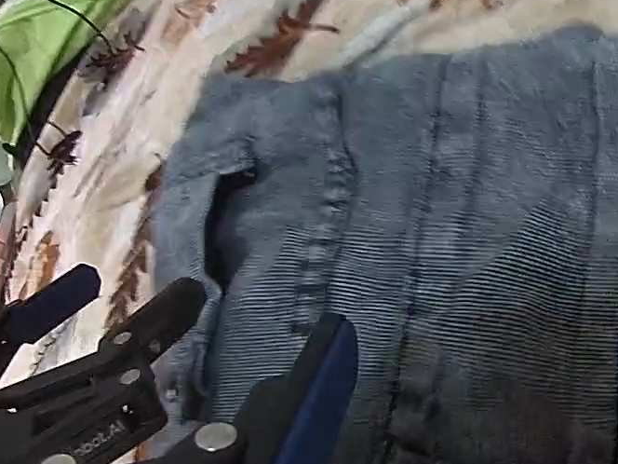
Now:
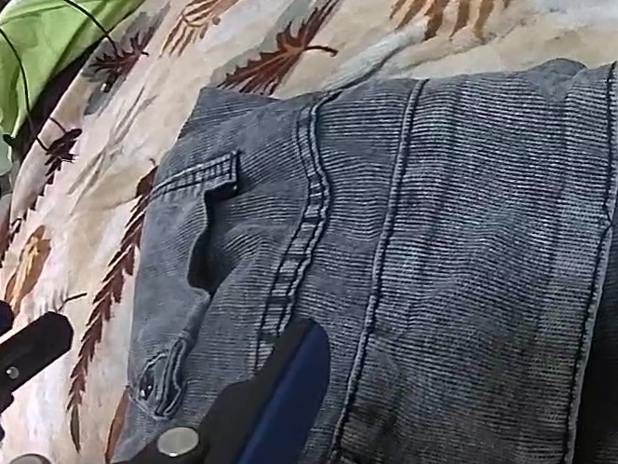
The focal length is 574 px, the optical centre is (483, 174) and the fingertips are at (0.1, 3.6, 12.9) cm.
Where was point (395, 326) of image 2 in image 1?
[437, 306]
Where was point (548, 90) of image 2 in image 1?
[575, 58]
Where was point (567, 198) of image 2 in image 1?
[602, 165]
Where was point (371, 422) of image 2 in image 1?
[418, 407]
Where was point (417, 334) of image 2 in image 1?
[461, 311]
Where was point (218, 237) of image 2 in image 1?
[237, 227]
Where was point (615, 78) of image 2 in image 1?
out of view
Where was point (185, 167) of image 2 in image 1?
[195, 157]
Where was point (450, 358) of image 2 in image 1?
[498, 333]
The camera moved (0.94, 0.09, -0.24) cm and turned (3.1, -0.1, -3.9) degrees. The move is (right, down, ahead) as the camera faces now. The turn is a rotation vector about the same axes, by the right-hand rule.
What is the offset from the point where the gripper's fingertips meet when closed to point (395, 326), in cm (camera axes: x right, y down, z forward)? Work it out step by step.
In image 1: (437, 306)
Lens distortion: small
Without the rotation = (437, 306) rotated by (-3.1, 0.1, 3.9) degrees = (427, 336)
Shift in x = 427 − 395 = 32 px
Pixels from centre = 427 − 483 = -56 px
Depth = (focal length × move right − pixels from centre × move ahead) / shift = (574 × 0.94 − (-56) × (-0.24)) / 32 = (539.56 − 13.44) / 32 = 526.12 / 32 = 16.4 cm
Right of the camera = (x − centre x) × depth / focal length = (395 − 483) × 16.4 / 574 = -2.5 cm
Down from the camera = (y − centre y) × depth / focal length = (326 − 174) × 16.4 / 574 = 4.3 cm
Offset = (right, down, depth) − fingertips = (-2.5, 4.3, 16.4) − (0.1, 3.6, 12.9) = (-2.6, 0.7, 3.5) cm
Between the fingers? no
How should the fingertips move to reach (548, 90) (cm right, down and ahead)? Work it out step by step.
In image 1: (575, 58)
Lens distortion: small
Without the rotation = (575, 58) rotated by (-3.1, 0.1, 3.9) degrees = (582, 96)
Shift in x = 582 − 548 = 34 px
Pixels from centre = 582 − 483 = 99 px
Depth = (focal length × move right − pixels from centre × move ahead) / shift = (574 × 0.94 − 99 × (-0.24)) / 34 = (539.56 − (-23.76)) / 34 = 563.32 / 34 = 16.6 cm
Right of the camera = (x − centre x) × depth / focal length = (548 − 483) × 16.6 / 574 = 1.9 cm
Down from the camera = (y − centre y) × depth / focal length = (90 − 174) × 16.6 / 574 = -2.4 cm
Offset = (right, down, depth) − fingertips = (1.9, -2.4, 16.6) − (0.1, 3.6, 12.9) = (1.8, -6.0, 3.7) cm
Between the fingers? no
